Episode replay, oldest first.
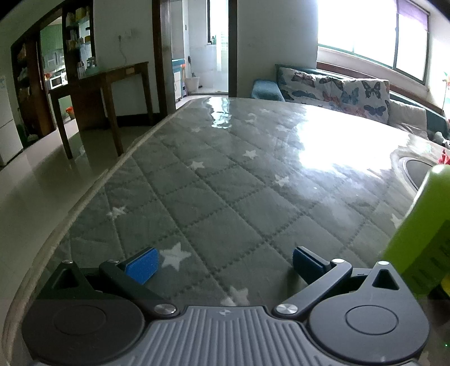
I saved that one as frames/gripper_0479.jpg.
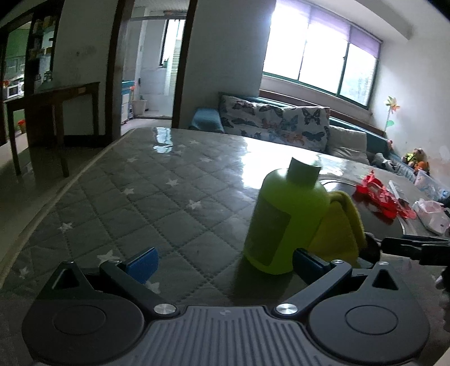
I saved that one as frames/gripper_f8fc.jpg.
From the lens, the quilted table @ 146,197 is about 27.8 cm away.
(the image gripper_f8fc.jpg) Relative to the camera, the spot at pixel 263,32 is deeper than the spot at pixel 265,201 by 132.4 cm.
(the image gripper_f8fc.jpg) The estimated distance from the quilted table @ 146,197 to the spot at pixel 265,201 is 18.2 cm.
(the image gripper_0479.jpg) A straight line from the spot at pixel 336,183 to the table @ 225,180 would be 13.3 cm long.
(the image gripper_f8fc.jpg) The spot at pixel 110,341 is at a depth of 4.0 cm.
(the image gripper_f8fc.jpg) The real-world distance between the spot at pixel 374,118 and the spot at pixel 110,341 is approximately 347.2 cm.
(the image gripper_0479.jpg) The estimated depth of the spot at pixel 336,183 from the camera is 22.6 cm.
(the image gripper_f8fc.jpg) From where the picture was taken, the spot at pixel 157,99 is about 350.6 cm away.
